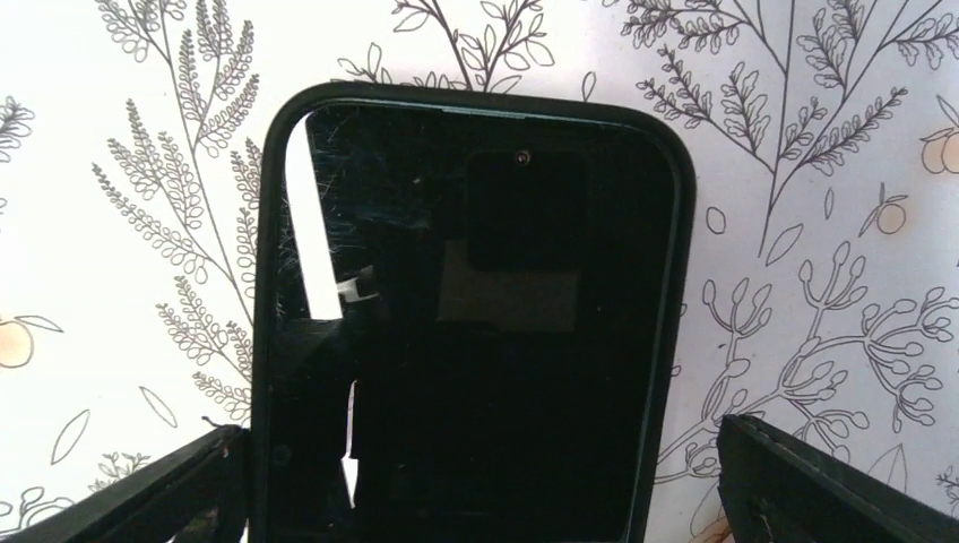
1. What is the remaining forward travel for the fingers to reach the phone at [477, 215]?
approximately 1.8cm
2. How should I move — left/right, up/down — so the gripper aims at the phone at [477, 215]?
left: 0.3cm, up: 4.2cm
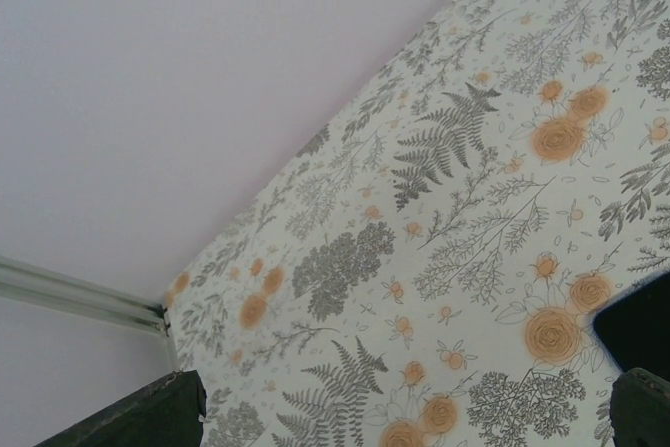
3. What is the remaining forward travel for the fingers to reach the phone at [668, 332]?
approximately 15.2cm
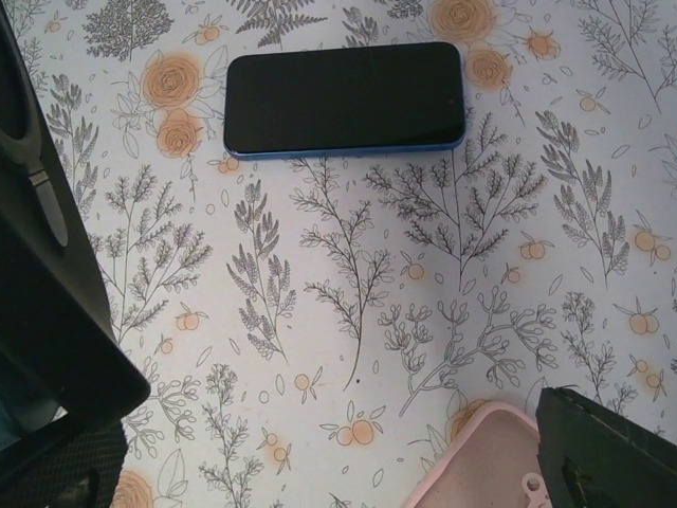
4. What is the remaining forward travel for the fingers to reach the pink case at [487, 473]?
approximately 9.3cm
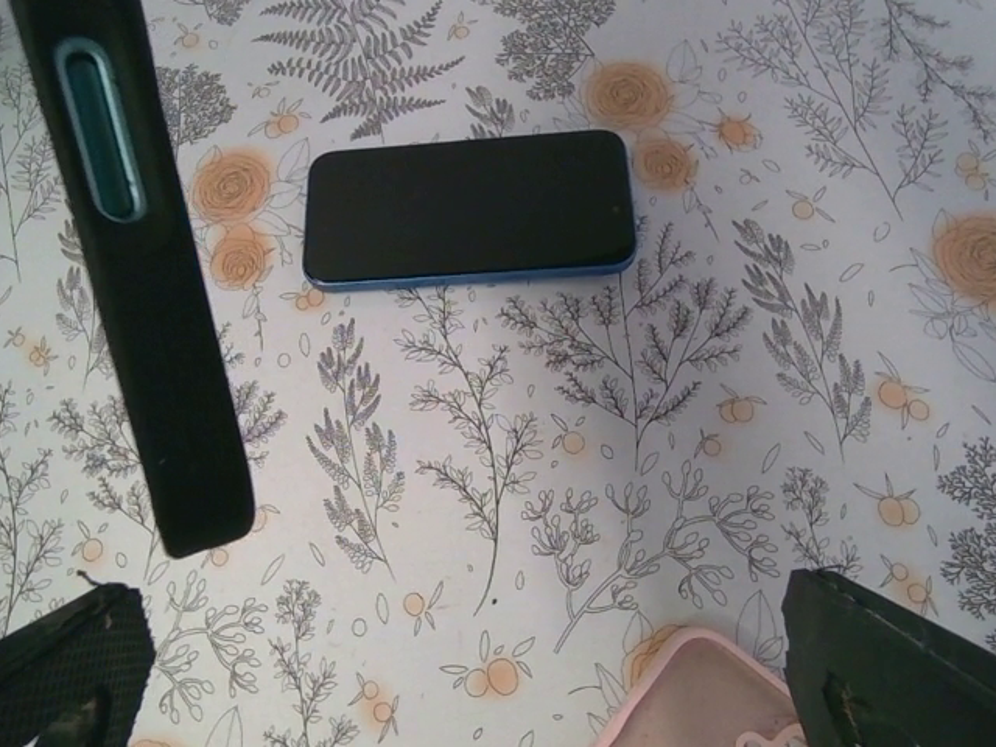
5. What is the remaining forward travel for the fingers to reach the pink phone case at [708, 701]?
approximately 9.6cm
